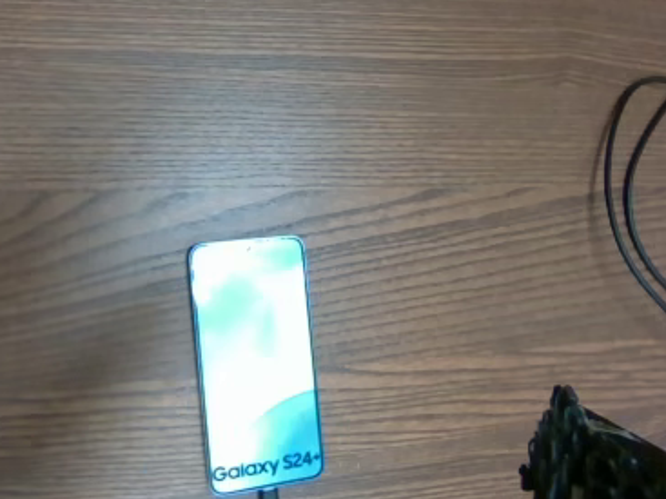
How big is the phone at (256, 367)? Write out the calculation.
Real size ≈ 15.6 cm
Edges: (245, 241), (267, 486)
Size in the image = √((267 - 245)² + (486 - 241)²) = 246 px
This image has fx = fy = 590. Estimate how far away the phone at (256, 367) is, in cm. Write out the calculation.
Distance from the camera = focal length · real size / size in the image = 590 · 15.6 / 246 = 37.4 cm
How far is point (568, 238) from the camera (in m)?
0.448
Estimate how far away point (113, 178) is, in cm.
37.0
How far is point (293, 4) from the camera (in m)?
0.407
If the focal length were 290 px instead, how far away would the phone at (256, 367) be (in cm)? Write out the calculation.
Distance from the camera = focal length · real size / size in the image = 290 · 15.6 / 246 = 18.4 cm
